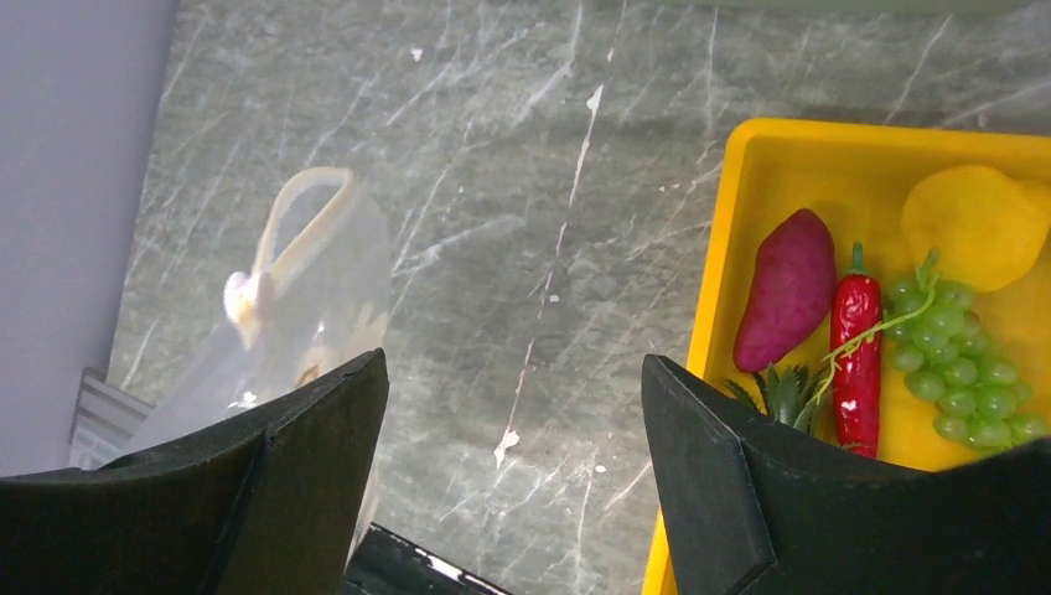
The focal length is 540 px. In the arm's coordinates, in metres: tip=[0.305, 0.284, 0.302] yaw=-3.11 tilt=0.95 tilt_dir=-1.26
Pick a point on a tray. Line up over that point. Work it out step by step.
Tray: pixel (833, 167)
Spot straight below the gripper: (666, 328)
Error right in the picture ≈ 0.116 m
Error up in the picture ≈ 0.110 m
Picture right, in the arm's axes = (cos(yaw), sin(yaw)) = (cos(-3.11), sin(-3.11)) = (-1.000, -0.032)
Picture up, in the arm's axes = (-sin(yaw), cos(yaw)) = (0.032, -1.000)
Move = error right × picture right + error up × picture up = 0.116 × (-1.000, -0.032) + 0.110 × (0.032, -1.000) = (-0.112, -0.114) m
Target = tip + move = (0.305, 0.284) + (-0.112, -0.114) = (0.193, 0.170) m
Distance to move = √((-0.112)² + (-0.114)²) = 0.160 m
Lined up already (within 0.02 m)? 0.160 ≥ 0.02, so no
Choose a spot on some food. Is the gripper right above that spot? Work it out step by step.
Food: pixel (793, 279)
Spot straight below the gripper: (666, 328)
Error right in the picture ≈ 0.087 m
Error up in the picture ≈ 0.033 m
Picture right, in the arm's axes = (cos(yaw), sin(yaw)) = (cos(-3.11), sin(-3.11)) = (-1.000, -0.032)
Picture up, in the arm's axes = (-sin(yaw), cos(yaw)) = (0.032, -1.000)
Move = error right × picture right + error up × picture up = 0.087 × (-1.000, -0.032) + 0.033 × (0.032, -1.000) = (-0.086, -0.036) m
Target = tip + move = (0.305, 0.284) + (-0.086, -0.036) = (0.219, 0.248) m
Distance to move = √((-0.086)² + (-0.036)²) = 0.093 m
Lined up (within 0.02 m)? 0.093 ≥ 0.02, so no
